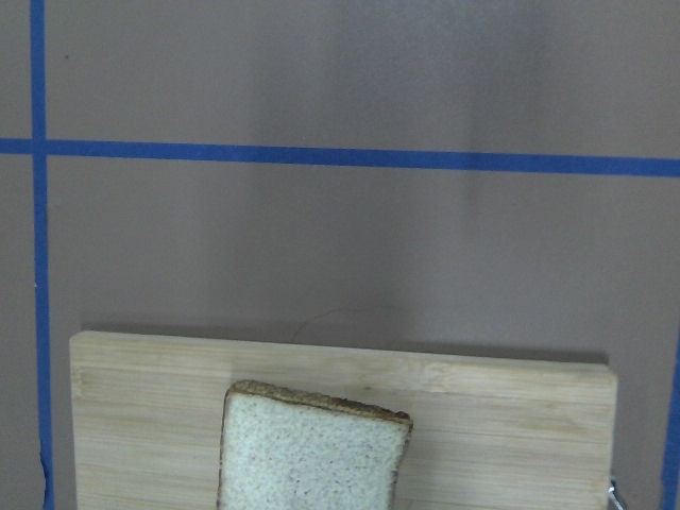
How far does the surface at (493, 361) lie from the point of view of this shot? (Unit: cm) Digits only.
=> 28.6
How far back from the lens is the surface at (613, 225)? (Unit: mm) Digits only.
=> 278
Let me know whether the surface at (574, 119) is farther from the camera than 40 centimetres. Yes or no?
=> no
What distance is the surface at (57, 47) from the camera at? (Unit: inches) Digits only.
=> 12.3
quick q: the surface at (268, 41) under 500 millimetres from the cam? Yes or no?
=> yes
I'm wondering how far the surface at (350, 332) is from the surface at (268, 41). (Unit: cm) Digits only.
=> 18.3
